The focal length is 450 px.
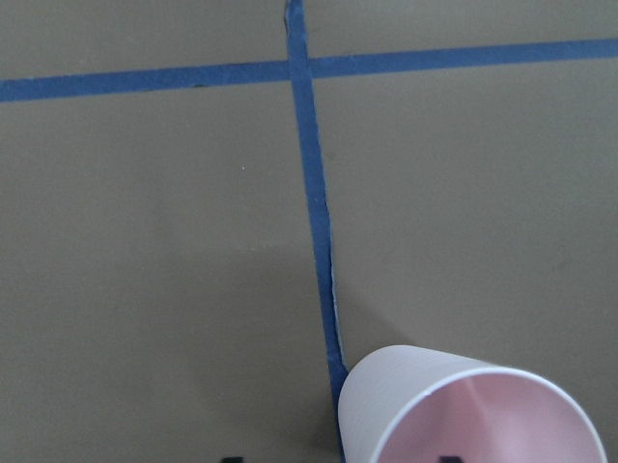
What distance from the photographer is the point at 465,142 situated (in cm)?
21.9

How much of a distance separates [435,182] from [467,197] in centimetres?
1.8

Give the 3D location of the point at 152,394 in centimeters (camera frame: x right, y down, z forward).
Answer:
(-6.8, 6.9, 19.4)

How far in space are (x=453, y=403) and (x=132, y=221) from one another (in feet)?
0.549

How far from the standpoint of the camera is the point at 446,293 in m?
0.214

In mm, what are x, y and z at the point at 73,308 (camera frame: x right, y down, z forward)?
(-100, 31, 190)

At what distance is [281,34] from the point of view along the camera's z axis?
0.208 meters

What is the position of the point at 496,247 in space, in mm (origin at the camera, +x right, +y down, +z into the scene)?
(91, 6, 219)

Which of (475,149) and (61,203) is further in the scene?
(475,149)

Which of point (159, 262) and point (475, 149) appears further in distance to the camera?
point (475, 149)

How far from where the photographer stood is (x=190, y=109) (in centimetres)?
20.1

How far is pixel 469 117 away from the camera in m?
0.220

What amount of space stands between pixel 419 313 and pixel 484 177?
0.243ft

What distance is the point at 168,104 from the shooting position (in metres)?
0.199

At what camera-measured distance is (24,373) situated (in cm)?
18.7

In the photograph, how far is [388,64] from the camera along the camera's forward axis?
21.5 cm

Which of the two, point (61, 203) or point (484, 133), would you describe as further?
point (484, 133)

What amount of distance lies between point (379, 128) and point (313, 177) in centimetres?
3.9

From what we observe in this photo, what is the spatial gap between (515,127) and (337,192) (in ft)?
0.316

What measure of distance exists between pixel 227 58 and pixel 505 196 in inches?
5.82

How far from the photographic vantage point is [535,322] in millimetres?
220
